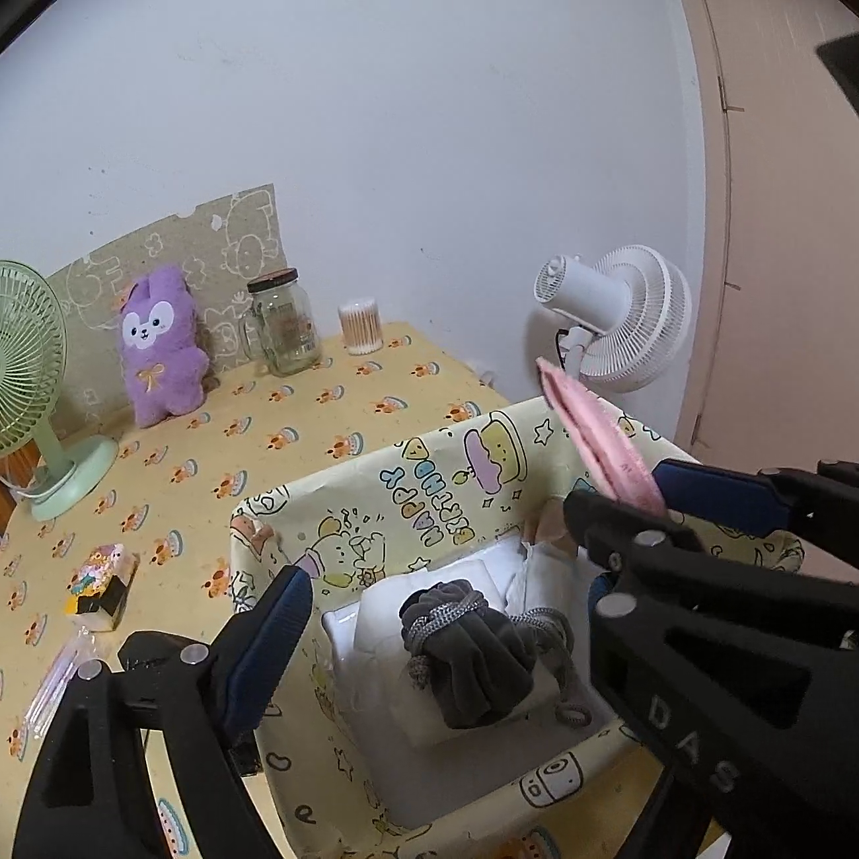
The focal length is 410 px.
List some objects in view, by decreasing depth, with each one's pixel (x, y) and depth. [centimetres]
- white fan: [630, 312], 61.3 cm
- cotton swab container: [361, 328], 53.3 cm
- glass jar: [279, 313], 47.4 cm
- purple plush toy: [164, 369], 43.8 cm

